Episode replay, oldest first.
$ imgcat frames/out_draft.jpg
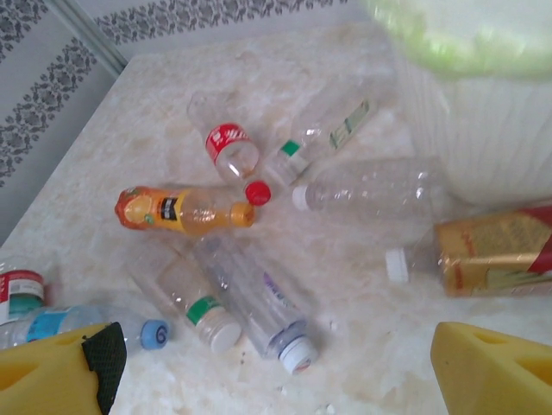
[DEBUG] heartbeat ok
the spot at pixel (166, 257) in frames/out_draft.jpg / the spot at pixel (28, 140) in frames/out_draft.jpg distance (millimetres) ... 503
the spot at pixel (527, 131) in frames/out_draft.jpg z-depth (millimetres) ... 224
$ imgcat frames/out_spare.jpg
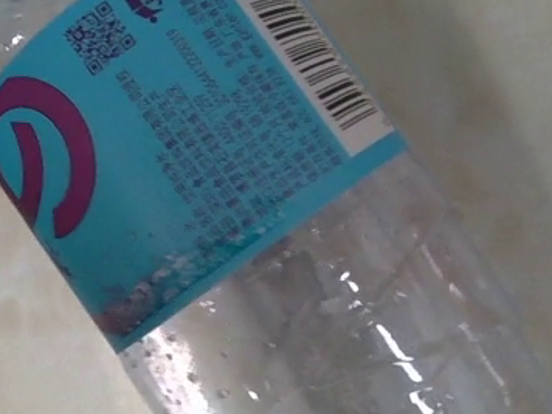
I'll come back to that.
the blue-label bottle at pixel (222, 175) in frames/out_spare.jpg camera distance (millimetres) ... 92
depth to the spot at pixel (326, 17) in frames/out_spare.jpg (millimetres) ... 166
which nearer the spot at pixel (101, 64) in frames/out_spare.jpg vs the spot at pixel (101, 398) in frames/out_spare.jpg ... spot at pixel (101, 64) in frames/out_spare.jpg
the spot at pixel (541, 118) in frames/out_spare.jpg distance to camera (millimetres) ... 153
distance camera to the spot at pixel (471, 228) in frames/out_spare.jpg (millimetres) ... 154
